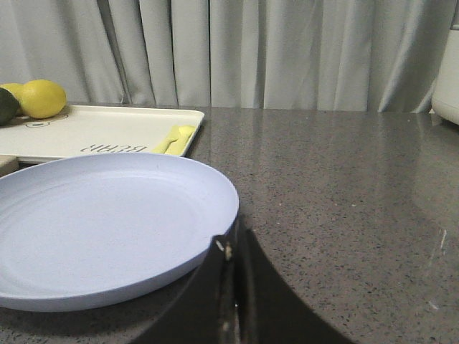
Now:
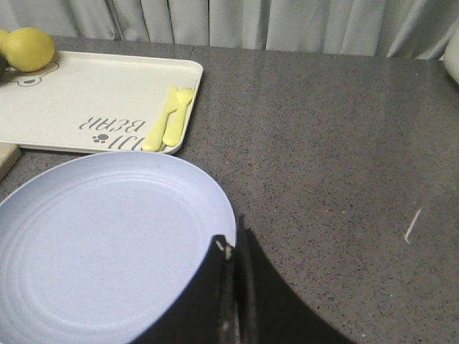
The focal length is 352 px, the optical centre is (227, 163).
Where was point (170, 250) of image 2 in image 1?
[166, 230]
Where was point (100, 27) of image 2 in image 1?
[110, 93]
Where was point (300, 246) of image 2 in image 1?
[310, 229]
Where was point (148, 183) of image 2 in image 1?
[146, 182]
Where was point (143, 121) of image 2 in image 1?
[145, 146]
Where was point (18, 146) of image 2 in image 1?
[17, 158]
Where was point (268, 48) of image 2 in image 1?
[265, 107]
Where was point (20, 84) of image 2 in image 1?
[28, 126]
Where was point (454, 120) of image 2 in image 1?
[453, 147]
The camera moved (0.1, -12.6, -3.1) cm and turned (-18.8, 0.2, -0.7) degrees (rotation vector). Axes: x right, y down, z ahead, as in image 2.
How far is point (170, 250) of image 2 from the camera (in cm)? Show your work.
In image 1: (166, 230)
Lens distortion: small
Without the rotation = (166, 230) rotated by (18.8, -0.2, 0.7) degrees = (165, 113)
Shift in y = 113 − 250 = -137 px
Pixels from centre = 113 − 163 = -50 px
Depth = (focal length × move down − pixels from centre × move ahead) / shift = (352 × (-12.6) − (-50) × (-3.1)) / (-137) = (-4435.2 − 155) / (-137) = -4590.2 / (-137) = 33.5 cm
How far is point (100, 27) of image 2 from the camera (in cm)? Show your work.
In image 1: (110, 93)
Lens distortion: small
Without the rotation = (110, 93) rotated by (18.8, -0.2, 0.7) degrees = (95, -43)
Shift in y = -43 − 27 = -70 px
Pixels from centre = -43 − 163 = -206 px
Depth = (focal length × move down − pixels from centre × move ahead) / shift = (352 × (-12.6) − (-206) × (-3.1)) / (-70) = (-4435.2 − 638.6) / (-70) = -5073.8 / (-70) = 72.5 cm
